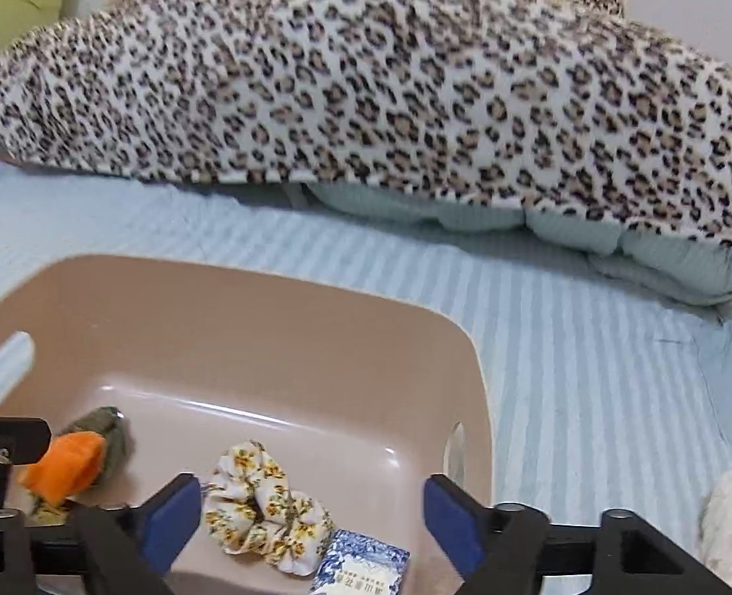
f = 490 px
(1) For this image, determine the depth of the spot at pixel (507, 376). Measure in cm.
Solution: 43.1 centimetres
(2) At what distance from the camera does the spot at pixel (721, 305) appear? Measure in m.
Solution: 0.616 metres
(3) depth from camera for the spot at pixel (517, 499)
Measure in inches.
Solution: 12.4 inches
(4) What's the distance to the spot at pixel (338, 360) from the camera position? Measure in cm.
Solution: 33.1 centimetres
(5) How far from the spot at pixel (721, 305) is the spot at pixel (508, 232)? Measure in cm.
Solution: 36.0 centimetres
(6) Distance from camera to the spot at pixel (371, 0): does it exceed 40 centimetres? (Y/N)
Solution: Y
